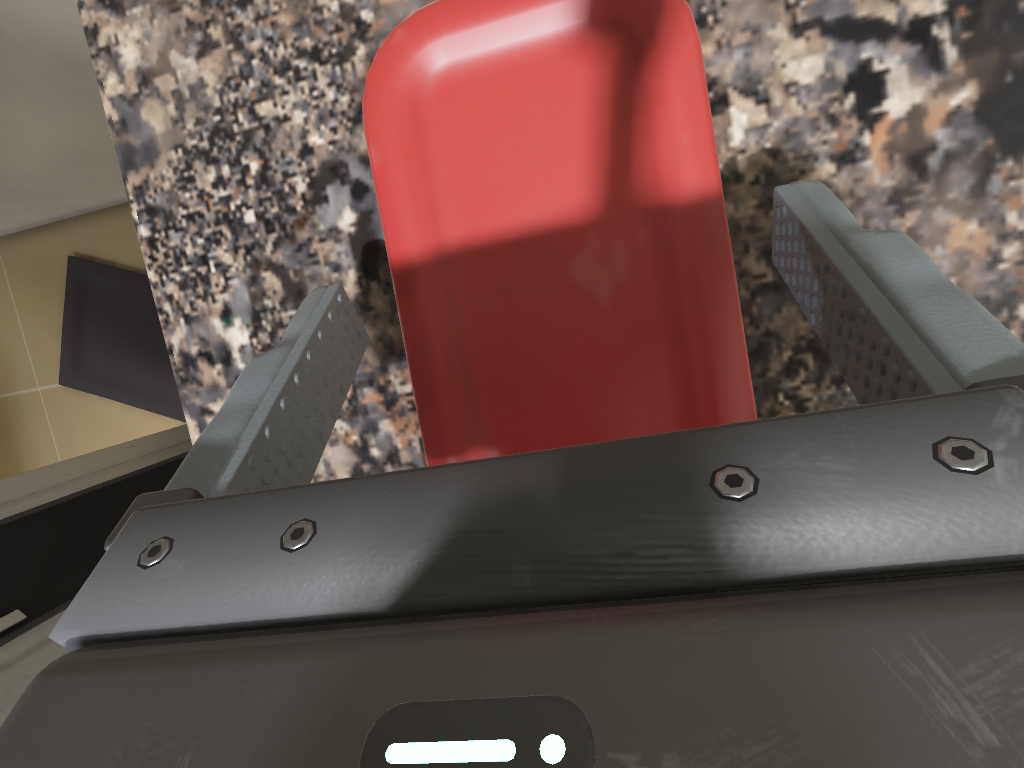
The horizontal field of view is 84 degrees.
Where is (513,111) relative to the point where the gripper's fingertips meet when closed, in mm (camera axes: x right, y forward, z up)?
(-9, 14, 49)

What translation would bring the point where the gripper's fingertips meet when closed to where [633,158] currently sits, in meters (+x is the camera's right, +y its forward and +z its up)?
(0.024, 0.008, 0.033)

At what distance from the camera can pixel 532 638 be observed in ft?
0.166

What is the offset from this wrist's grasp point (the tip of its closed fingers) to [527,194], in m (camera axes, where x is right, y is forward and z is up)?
(-0.005, 0.015, 0.025)

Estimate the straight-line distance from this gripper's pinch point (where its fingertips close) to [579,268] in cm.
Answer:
1.8

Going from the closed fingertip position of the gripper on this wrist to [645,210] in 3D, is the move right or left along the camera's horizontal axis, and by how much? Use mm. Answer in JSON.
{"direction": "right", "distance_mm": 28}

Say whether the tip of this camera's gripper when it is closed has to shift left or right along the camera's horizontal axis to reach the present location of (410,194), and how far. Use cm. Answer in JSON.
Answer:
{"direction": "left", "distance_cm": 4.0}

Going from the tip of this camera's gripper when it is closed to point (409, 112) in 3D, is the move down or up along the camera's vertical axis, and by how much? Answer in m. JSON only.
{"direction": "up", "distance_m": 0.051}

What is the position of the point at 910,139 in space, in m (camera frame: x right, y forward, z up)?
(0.112, 0.159, 0.069)

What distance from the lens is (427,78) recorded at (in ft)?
0.548

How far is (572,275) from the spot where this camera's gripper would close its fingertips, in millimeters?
17

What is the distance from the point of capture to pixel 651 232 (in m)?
0.159

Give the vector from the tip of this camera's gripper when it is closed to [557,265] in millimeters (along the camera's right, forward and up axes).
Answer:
(4, 15, 5)

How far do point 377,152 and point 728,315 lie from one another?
11.1 cm

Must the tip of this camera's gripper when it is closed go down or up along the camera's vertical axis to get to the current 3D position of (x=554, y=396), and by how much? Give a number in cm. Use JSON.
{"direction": "down", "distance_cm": 3.3}

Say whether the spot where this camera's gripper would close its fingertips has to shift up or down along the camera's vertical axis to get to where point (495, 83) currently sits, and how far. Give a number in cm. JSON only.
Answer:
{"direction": "up", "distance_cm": 5.7}

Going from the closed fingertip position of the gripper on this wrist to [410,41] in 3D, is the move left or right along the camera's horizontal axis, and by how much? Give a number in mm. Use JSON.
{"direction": "left", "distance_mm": 39}

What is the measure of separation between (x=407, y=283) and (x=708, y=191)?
88 millimetres

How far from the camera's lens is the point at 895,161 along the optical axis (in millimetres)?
160

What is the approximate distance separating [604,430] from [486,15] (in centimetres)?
12.2
